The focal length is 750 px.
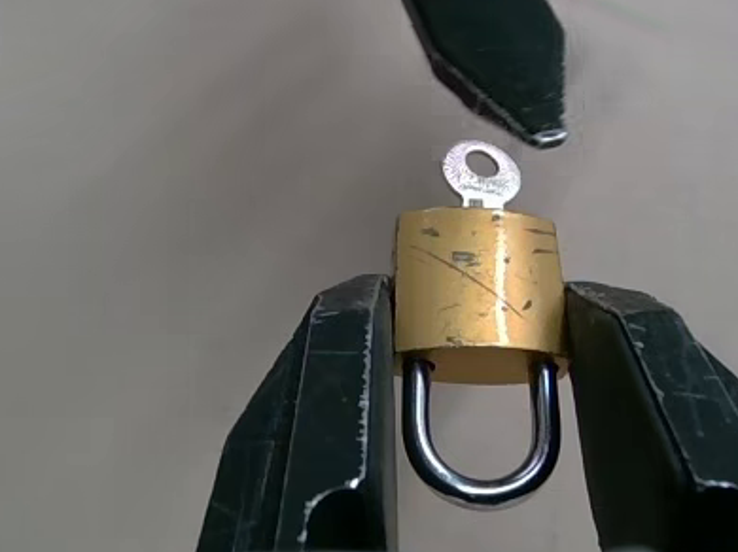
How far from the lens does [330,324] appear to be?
0.086 meters

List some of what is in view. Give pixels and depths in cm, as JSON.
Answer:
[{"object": "key", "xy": [479, 171], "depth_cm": 13.3}, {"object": "brass padlock", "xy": [479, 297], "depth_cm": 9.8}]

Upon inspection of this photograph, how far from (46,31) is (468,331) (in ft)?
0.609

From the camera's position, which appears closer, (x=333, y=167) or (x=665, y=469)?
(x=665, y=469)

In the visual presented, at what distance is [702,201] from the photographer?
0.264m

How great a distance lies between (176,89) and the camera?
228mm

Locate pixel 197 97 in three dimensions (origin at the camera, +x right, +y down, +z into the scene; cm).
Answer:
(-5.1, -5.3, 22.8)

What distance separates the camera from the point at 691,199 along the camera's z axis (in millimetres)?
263

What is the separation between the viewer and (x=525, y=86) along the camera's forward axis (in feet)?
0.486

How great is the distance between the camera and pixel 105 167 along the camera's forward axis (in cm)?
20.8

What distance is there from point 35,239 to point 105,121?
42mm

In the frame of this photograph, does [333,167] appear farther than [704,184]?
No

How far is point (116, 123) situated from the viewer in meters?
0.216

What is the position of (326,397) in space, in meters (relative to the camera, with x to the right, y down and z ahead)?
(-0.004, 0.011, 0.071)

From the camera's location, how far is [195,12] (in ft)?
0.805

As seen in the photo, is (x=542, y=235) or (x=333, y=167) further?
(x=333, y=167)

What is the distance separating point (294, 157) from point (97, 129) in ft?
0.179

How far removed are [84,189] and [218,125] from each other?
43mm
